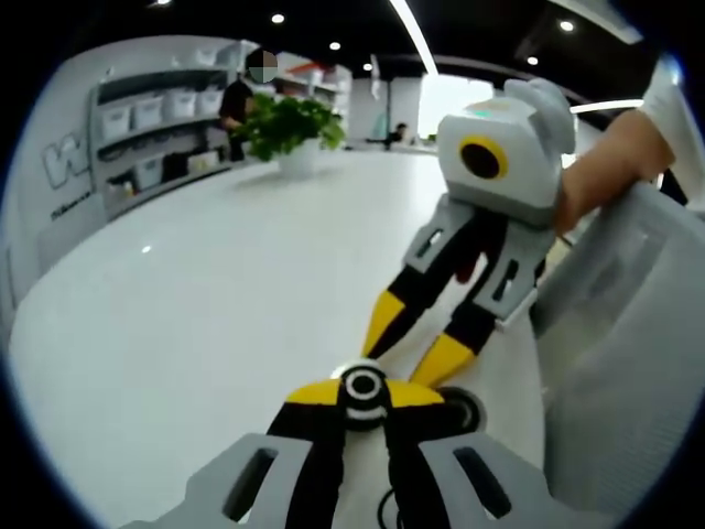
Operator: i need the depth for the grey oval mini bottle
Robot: no grey oval mini bottle visible
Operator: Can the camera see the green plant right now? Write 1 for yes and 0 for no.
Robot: 1
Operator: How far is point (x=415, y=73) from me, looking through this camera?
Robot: 3.550 m
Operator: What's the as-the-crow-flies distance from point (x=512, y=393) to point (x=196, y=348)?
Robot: 0.247 m
